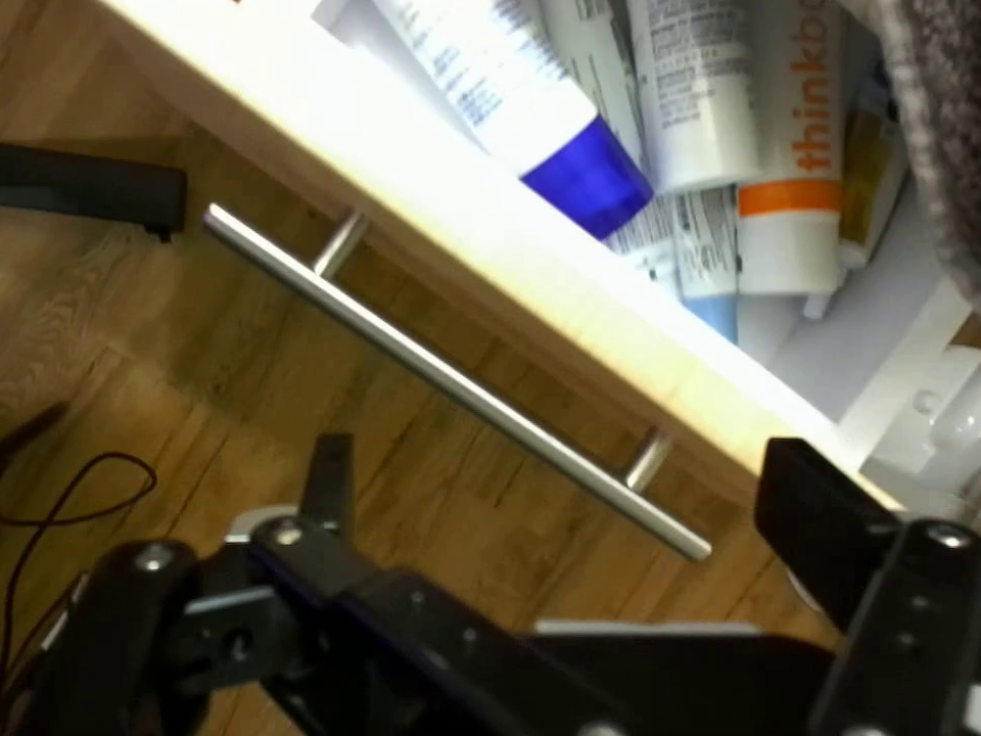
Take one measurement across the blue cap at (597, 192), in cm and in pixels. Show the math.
True span: about 3.5 cm
Edge pixels: (560, 147), (624, 224)
Apparent span = sqrt((624 - 560)^2 + (224 - 147)^2) = 100 px
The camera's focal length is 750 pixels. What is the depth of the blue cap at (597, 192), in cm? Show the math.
Depth = focal length * true span / apparent span = 750 * 3.5 / 100 = 26.2 cm
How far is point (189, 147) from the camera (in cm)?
90.7
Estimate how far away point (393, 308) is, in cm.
97.9
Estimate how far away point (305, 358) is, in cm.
96.1
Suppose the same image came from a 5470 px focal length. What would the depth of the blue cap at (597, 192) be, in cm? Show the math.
Depth = focal length * true span / apparent span = 5470 * 3.5 / 100 = 191.4 cm
